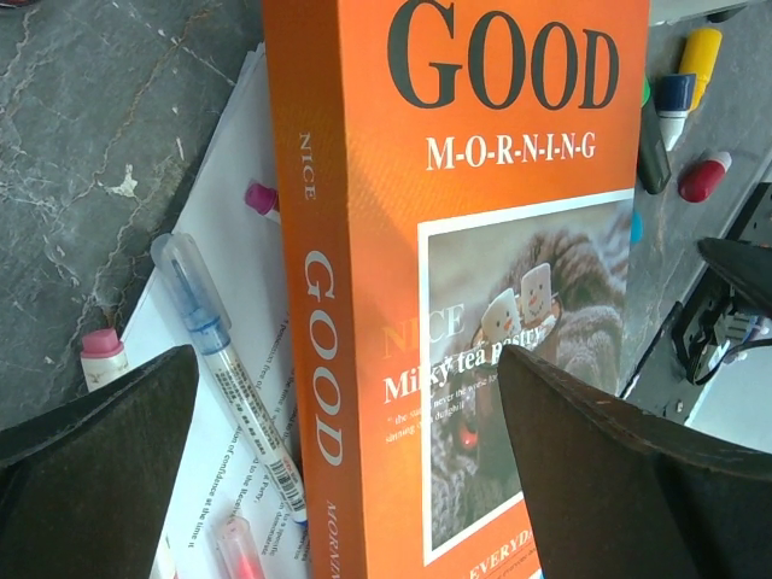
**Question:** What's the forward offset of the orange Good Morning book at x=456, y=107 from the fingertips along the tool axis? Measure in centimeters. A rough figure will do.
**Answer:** About 7 centimeters

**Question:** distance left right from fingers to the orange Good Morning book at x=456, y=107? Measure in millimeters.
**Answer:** 36 millimeters to the right

